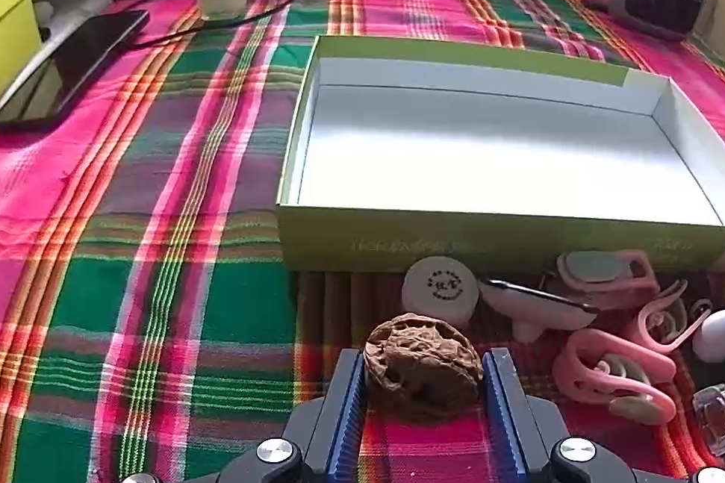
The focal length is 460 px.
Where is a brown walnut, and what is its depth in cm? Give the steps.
Position in the image: (423, 366)
Opposite edges: (367, 368), (480, 361)
Apparent size = √((480 − 367)² + (368 − 361)²) = 113 px
Real size ≈ 2.7 cm
Distance from the camera = focal length × real size / apparent size = 460 × 2.7 / 113 = 11.0 cm
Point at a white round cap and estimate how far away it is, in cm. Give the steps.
Position in the image: (440, 288)
Opposite edges: (405, 277), (478, 300)
Apparent size = √((478 − 405)² + (300 − 277)²) = 77 px
Real size ≈ 2.7 cm
Distance from the camera = focal length × real size / apparent size = 460 × 2.7 / 77 = 16.1 cm
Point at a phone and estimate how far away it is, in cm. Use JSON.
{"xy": [71, 70], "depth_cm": 24.9}
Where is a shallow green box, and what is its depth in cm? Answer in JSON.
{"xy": [513, 230], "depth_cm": 16.6}
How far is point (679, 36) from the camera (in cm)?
44.0
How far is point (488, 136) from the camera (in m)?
0.250
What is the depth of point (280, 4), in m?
0.352
